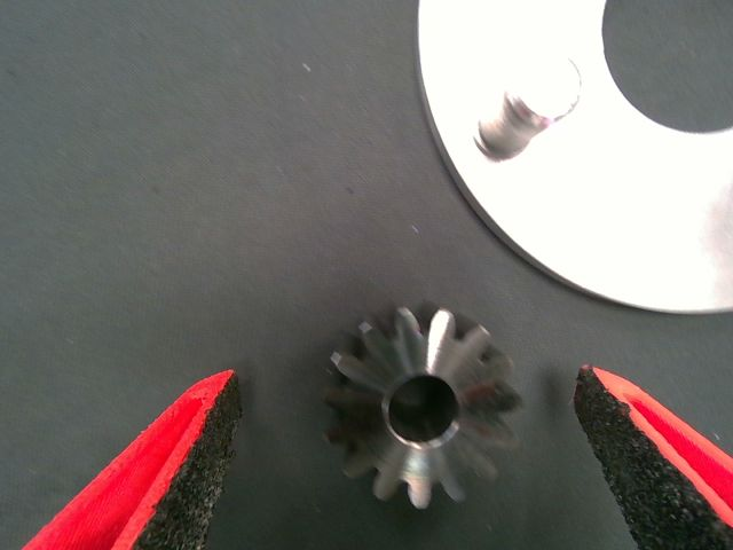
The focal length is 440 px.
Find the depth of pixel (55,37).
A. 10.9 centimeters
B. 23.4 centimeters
A. 10.9 centimeters

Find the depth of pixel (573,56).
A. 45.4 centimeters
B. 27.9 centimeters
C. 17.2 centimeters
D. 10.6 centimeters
D. 10.6 centimeters

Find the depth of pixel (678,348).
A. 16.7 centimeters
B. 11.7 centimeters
B. 11.7 centimeters

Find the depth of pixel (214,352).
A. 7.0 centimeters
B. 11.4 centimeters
B. 11.4 centimeters

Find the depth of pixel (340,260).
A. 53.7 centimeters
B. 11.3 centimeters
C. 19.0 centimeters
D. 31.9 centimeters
B. 11.3 centimeters

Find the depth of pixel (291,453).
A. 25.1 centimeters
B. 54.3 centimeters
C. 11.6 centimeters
C. 11.6 centimeters

